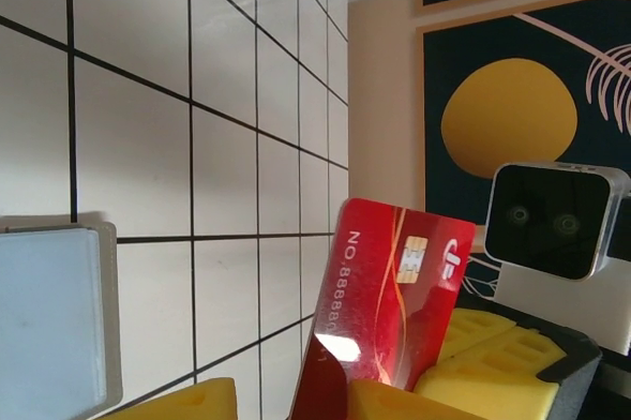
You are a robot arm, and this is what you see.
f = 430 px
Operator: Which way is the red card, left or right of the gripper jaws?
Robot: Right for the red card.
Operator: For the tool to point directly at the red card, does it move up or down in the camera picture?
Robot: Go up to aim at the red card.
